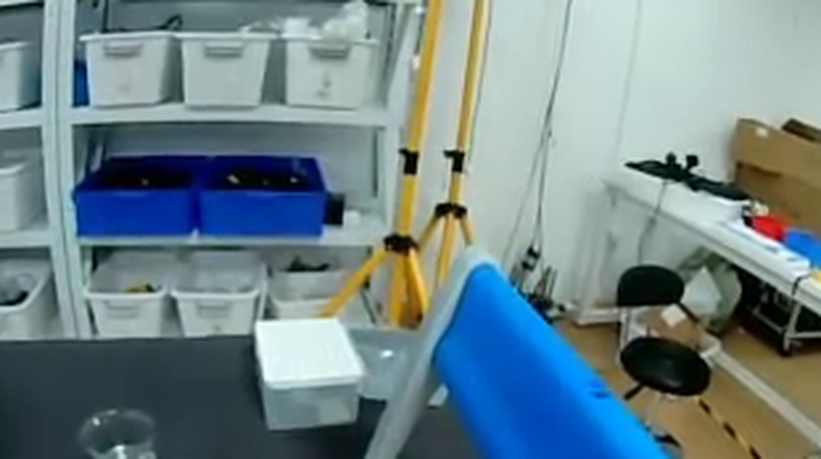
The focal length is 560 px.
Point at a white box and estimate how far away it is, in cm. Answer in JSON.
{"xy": [310, 373], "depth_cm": 56.8}
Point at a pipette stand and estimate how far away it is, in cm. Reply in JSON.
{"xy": [542, 457], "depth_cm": 22.0}
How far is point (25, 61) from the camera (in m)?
1.399
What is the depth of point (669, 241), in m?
2.839
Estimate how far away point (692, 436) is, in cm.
192.5
